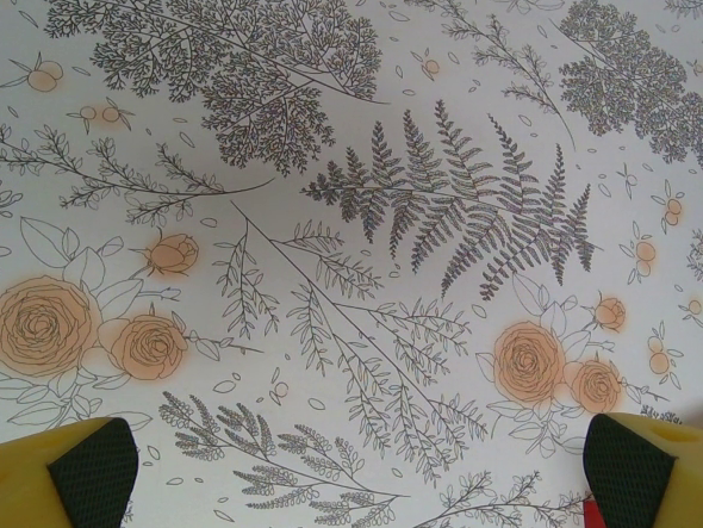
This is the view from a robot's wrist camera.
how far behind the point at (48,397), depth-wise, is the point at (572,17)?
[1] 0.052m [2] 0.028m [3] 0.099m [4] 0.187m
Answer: 3
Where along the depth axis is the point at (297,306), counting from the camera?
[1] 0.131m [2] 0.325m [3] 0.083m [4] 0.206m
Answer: 4
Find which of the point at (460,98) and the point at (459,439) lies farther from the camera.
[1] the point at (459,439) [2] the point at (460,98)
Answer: 2
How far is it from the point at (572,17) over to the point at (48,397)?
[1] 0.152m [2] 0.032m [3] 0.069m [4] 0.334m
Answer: 4
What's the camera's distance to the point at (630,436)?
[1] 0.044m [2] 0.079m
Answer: 2
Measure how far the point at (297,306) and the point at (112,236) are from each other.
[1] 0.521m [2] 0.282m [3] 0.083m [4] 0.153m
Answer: 3
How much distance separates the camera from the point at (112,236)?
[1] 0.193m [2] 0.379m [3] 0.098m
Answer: 1
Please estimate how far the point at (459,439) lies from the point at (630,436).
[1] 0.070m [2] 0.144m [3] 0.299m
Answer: 2
